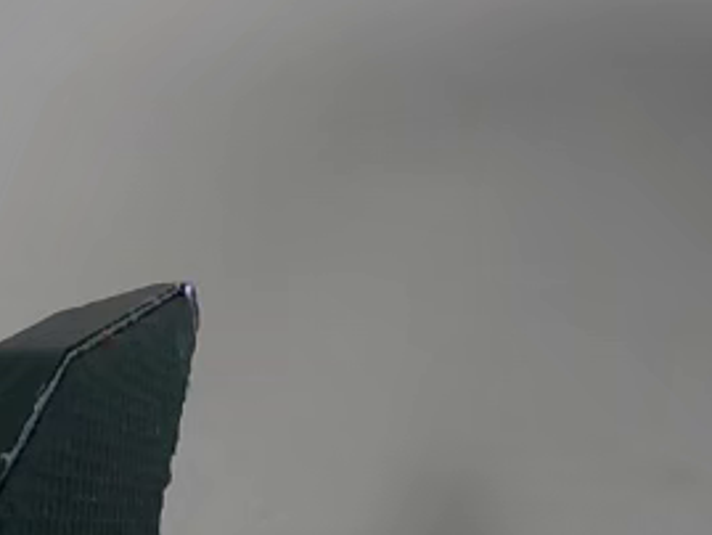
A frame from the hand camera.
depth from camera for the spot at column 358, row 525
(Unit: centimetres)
18.4 centimetres

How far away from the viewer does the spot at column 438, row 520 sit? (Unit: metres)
0.185 metres

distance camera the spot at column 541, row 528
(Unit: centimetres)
18.6 centimetres

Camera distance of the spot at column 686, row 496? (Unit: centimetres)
18.8 centimetres

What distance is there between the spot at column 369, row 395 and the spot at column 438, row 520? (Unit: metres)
0.031 metres

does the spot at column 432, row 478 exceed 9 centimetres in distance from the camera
yep

